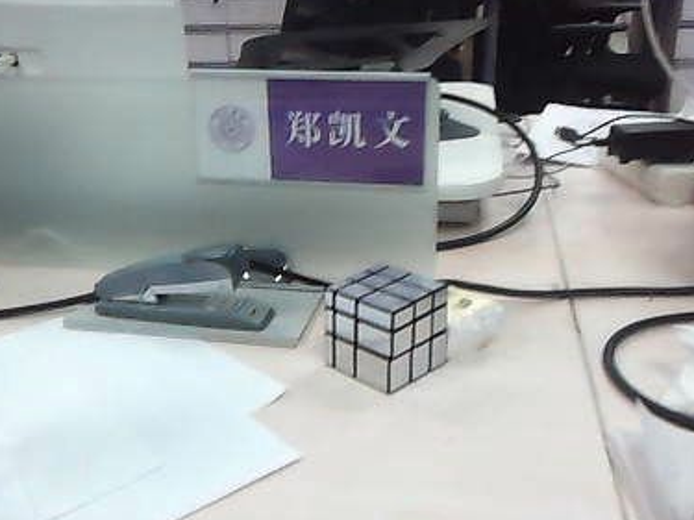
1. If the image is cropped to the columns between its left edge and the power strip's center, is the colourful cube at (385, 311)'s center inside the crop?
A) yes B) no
A) yes
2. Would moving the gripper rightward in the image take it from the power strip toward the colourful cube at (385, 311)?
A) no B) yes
A) no
